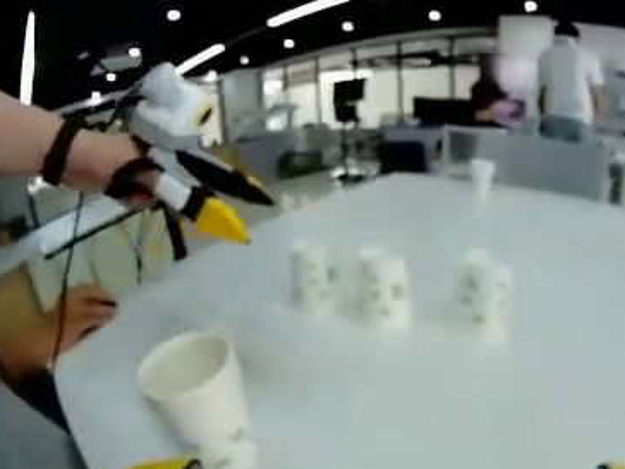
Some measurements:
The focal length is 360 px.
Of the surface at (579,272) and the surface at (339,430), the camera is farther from the surface at (579,272).
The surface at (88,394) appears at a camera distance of three hundred sixty millimetres.
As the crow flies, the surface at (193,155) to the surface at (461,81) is five thousand five hundred sixty-four millimetres.
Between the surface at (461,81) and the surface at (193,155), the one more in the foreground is the surface at (193,155).
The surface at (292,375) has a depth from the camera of three hundred forty-two millimetres.
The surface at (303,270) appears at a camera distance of four hundred thirty-eight millimetres.
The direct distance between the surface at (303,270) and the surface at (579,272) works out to four hundred thirteen millimetres.
